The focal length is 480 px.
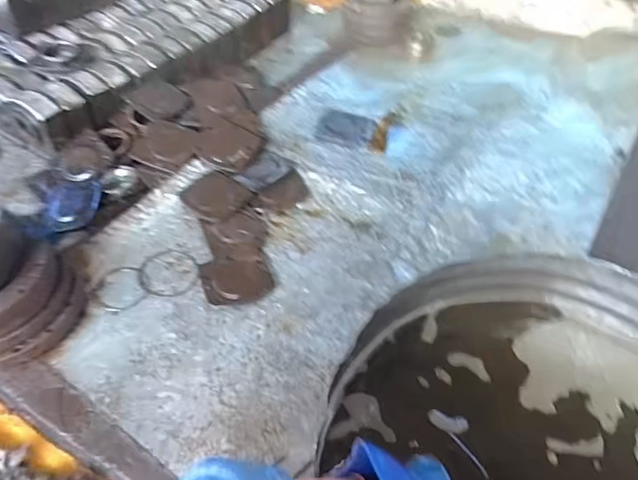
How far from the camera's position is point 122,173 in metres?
1.236

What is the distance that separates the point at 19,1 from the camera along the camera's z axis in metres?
1.407

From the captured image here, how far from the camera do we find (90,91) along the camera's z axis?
1.312 metres

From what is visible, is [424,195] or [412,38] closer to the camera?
[424,195]

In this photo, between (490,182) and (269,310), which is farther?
(490,182)

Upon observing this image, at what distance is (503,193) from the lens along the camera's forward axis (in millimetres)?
1211

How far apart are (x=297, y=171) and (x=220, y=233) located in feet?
0.916

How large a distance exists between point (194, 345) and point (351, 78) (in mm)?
1062

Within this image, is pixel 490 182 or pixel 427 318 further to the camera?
pixel 490 182

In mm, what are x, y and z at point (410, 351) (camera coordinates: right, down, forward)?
(128, 155, 675)

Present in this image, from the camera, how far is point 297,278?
1.076 m

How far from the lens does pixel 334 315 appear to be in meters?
1.005

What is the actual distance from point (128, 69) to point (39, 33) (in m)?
0.329

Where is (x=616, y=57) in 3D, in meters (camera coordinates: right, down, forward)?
(0.971, -0.595, 1.585)

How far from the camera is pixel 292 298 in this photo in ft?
3.399

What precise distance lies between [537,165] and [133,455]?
3.751 ft

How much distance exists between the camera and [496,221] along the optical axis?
1169 millimetres

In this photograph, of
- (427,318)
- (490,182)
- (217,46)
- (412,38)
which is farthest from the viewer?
(412,38)

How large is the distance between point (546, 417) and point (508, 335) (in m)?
0.131

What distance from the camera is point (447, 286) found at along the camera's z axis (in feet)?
2.150

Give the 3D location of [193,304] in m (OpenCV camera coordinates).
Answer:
(-0.263, 0.135, 1.015)

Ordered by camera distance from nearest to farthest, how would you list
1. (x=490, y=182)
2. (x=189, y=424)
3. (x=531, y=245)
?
(x=189, y=424), (x=531, y=245), (x=490, y=182)

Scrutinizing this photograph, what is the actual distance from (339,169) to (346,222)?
18.7 cm
